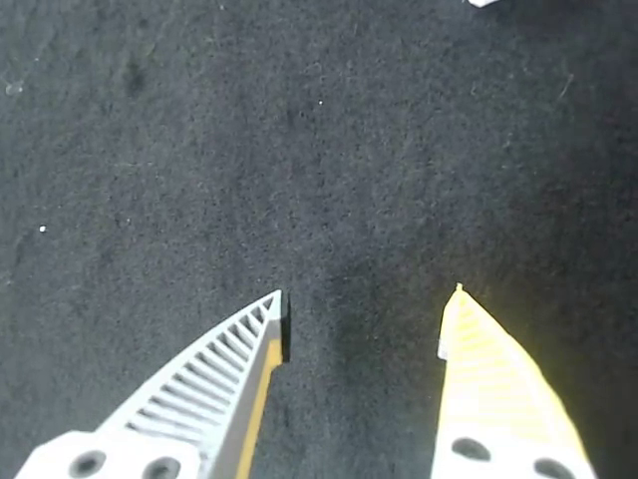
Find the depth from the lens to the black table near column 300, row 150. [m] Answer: The depth is 0.143 meters.
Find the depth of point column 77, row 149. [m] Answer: The depth is 0.162 meters.
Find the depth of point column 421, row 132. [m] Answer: The depth is 0.134 meters.
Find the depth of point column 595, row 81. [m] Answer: The depth is 0.123 meters.
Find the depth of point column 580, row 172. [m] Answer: The depth is 0.124 meters.
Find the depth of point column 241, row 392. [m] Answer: The depth is 0.089 meters.
